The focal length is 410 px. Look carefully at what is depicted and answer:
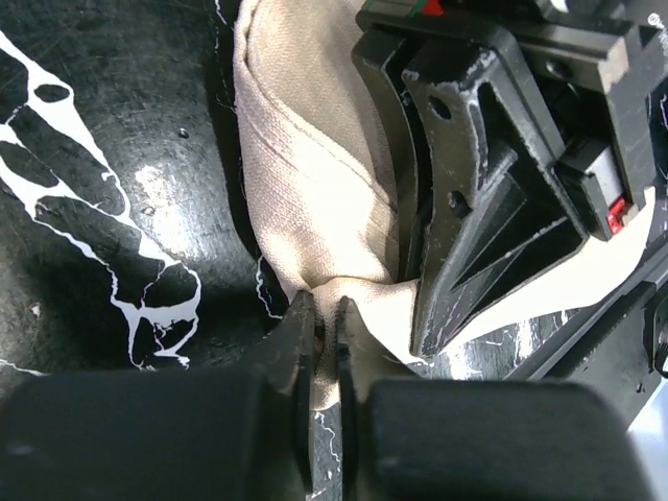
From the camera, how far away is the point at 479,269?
151 millimetres

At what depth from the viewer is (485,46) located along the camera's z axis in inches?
3.41

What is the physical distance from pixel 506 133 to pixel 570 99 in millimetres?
20

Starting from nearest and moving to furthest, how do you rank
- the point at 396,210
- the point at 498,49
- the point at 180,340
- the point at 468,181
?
the point at 498,49
the point at 468,181
the point at 180,340
the point at 396,210

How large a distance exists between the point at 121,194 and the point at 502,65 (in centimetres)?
10.5

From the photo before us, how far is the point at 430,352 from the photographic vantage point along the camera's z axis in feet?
0.56

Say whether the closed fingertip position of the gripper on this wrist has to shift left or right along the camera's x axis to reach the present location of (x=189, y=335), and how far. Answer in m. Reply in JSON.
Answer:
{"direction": "left", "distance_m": 0.046}

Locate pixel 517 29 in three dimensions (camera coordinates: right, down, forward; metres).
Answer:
(0.040, -0.050, 0.089)

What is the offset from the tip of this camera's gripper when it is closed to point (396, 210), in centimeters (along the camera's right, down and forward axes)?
(2.6, -3.7, 1.3)

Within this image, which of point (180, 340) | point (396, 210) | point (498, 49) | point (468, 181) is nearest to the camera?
point (498, 49)

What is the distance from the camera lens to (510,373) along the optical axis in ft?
0.83

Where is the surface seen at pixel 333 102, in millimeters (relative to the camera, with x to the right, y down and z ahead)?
(-1, -58, 154)

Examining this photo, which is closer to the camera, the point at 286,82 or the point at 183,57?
the point at 183,57

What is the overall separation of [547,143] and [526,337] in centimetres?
18.6

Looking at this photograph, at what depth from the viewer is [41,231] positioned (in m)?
0.11

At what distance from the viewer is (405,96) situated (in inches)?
4.45

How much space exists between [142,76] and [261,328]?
9.0cm

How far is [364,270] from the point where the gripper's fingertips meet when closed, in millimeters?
18

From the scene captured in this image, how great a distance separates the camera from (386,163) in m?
0.17

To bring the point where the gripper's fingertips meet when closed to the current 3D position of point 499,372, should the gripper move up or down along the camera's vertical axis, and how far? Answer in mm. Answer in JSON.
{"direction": "down", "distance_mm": 52}

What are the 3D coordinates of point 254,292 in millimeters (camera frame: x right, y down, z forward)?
(-29, 14, 145)

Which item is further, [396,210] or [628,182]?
[396,210]

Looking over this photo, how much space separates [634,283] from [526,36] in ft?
1.23

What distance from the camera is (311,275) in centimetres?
14.4

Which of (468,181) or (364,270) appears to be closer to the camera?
(468,181)

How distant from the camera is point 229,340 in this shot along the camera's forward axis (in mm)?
142
